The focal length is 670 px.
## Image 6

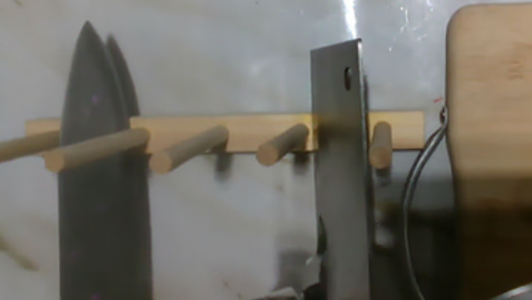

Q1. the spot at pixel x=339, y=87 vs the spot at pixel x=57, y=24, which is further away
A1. Farther: the spot at pixel x=57, y=24

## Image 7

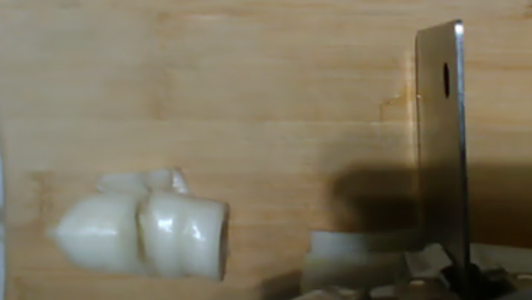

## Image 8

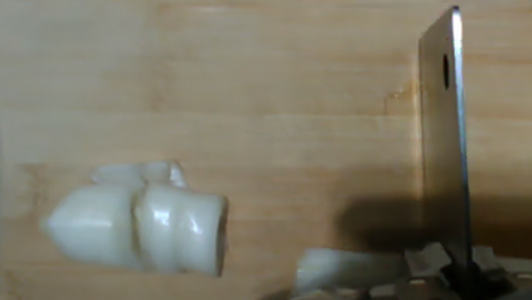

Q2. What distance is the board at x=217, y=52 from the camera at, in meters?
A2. Maybe 0.248 m.

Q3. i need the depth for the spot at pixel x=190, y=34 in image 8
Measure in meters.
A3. The depth is 0.248 m.

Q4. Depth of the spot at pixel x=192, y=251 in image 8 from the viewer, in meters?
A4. It's about 0.241 m away.

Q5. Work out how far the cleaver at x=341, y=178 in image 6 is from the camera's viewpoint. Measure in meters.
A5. Roughly 0.307 m from the viewpoint.

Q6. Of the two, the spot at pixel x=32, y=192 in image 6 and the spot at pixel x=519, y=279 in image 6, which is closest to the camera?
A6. The spot at pixel x=519, y=279 in image 6 is closer.

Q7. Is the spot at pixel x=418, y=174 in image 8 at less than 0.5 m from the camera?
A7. yes

